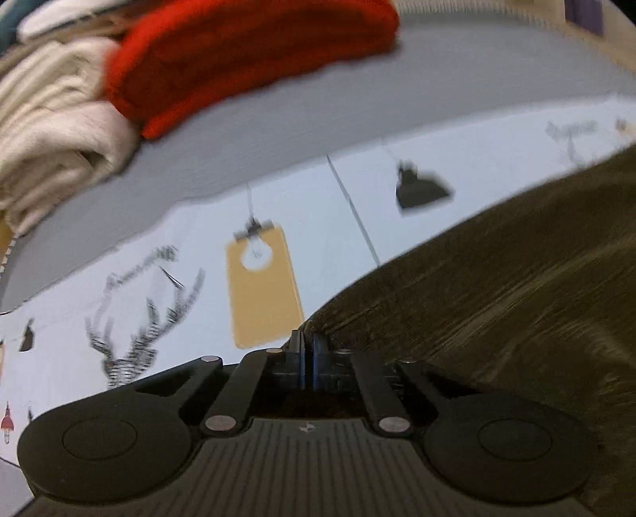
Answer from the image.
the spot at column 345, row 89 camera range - 40.0 cm
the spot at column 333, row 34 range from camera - 42.0 cm
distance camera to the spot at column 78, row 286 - 31.1 cm
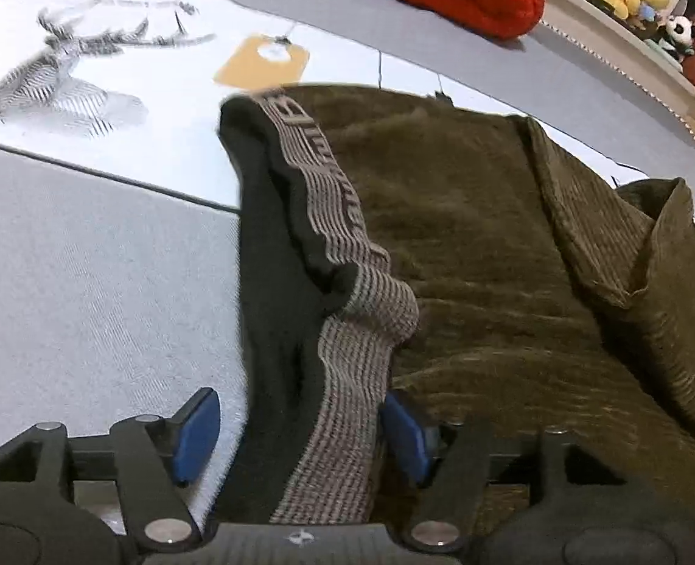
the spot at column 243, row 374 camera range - 17.4 cm
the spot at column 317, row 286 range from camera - 18.7 cm
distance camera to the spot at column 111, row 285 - 17.6 cm
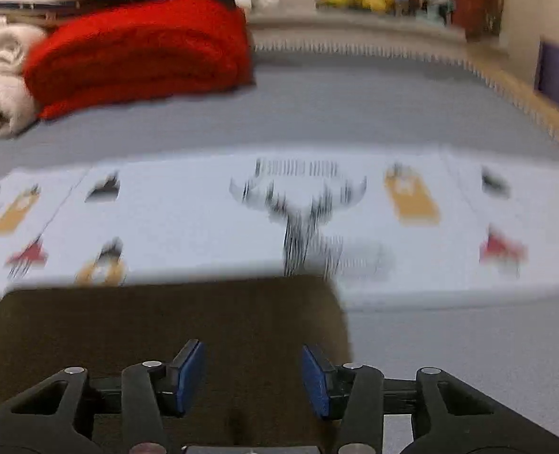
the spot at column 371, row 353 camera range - 28.8 cm
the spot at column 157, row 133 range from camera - 66.5 cm
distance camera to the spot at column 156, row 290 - 26.2 cm
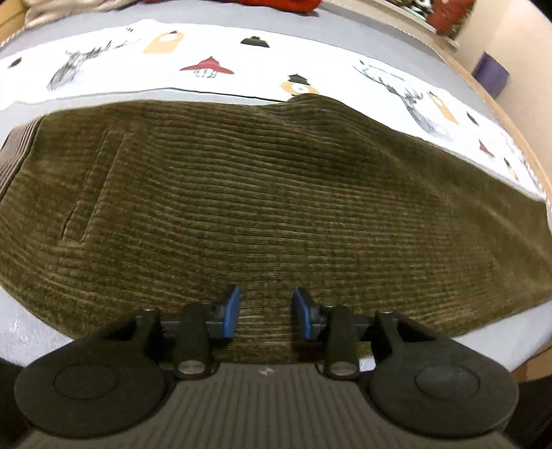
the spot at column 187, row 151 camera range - 19.1 cm
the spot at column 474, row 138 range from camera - 42.8 cm
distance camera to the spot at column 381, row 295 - 17.1 cm
